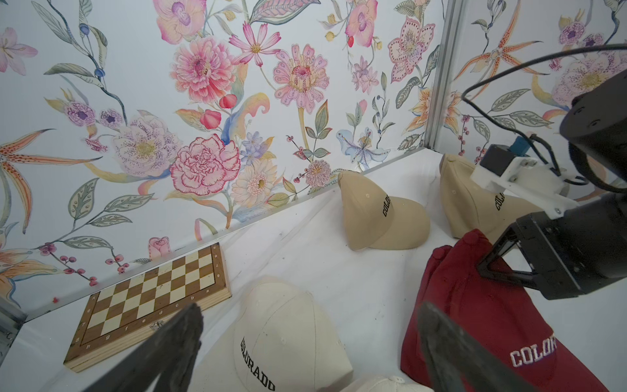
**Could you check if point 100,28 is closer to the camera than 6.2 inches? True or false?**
false

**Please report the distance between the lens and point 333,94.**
23.5 inches

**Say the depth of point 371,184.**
18.7 inches

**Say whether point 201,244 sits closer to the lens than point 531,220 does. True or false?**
false

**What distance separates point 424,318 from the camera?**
3.6 inches

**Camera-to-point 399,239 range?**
18.1 inches

